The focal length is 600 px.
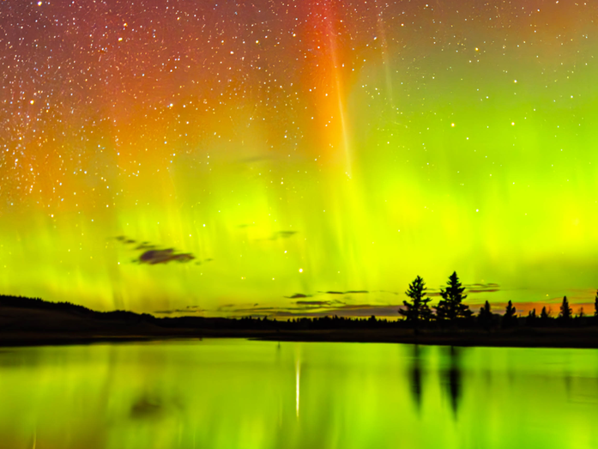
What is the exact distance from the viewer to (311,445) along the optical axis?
12.4m

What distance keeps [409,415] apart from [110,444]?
796 cm

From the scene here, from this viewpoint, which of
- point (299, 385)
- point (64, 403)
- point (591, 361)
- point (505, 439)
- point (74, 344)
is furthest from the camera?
point (74, 344)

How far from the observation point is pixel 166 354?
48387mm

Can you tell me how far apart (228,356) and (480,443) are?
3563cm

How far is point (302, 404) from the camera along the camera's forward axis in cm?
1845

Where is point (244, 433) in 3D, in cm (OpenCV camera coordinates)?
(-123, 473, 1363)

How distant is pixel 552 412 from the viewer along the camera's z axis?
16392mm

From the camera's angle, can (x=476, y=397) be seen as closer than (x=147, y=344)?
Yes

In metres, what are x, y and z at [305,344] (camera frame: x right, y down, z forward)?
(0.73, 14.25, 71.31)

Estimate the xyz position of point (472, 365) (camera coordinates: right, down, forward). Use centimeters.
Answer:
(973, 792, 3357)

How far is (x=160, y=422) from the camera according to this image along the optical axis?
14.9 metres

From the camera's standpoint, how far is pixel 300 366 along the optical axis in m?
34.4

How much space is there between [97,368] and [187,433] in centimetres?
2087

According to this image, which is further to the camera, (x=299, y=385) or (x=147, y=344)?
(x=147, y=344)

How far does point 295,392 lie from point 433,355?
24571 mm

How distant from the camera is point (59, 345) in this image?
66599mm

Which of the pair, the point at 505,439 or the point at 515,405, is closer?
the point at 505,439

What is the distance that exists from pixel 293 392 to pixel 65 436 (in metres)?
9.55

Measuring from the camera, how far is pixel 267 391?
2204cm

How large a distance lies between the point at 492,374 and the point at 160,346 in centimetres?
4865

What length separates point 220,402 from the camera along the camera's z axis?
1909 centimetres

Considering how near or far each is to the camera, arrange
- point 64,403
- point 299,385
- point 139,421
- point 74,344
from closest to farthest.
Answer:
1. point 139,421
2. point 64,403
3. point 299,385
4. point 74,344
